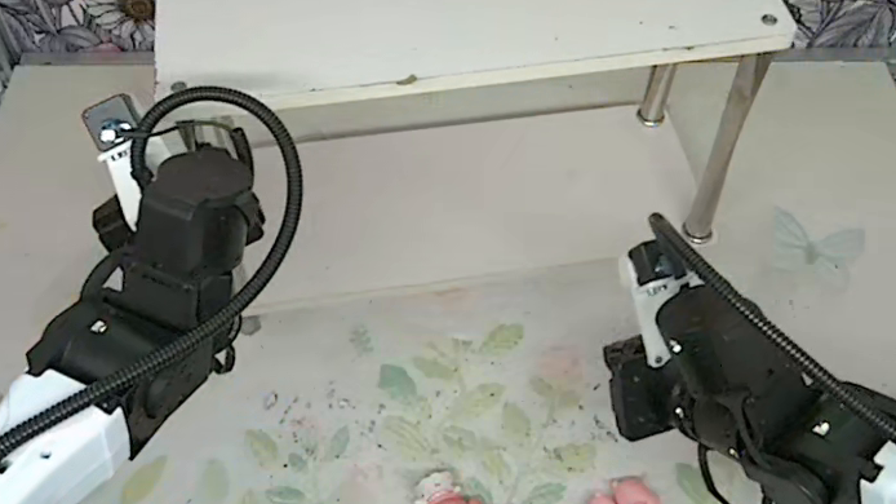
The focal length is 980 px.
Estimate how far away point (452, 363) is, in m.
0.969
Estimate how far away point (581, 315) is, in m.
1.006
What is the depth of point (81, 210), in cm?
108.2
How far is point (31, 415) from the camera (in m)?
0.502
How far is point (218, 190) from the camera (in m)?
0.582
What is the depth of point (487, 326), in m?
0.990
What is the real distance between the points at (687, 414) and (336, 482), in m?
0.350
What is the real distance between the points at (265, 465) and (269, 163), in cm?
31.1
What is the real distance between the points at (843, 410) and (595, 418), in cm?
35.5
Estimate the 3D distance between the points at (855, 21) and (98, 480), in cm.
107.8
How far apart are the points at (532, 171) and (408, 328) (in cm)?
20.5
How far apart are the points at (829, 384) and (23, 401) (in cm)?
43.9
